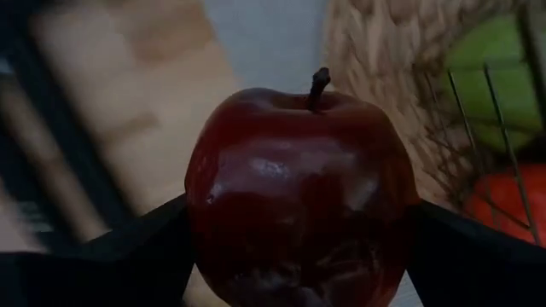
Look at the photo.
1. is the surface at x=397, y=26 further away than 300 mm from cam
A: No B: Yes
A
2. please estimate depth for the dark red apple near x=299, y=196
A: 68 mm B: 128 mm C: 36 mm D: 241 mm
A
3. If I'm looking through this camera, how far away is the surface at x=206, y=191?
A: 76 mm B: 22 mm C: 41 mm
A
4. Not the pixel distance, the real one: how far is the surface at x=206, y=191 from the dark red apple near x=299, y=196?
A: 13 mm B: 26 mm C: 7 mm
B
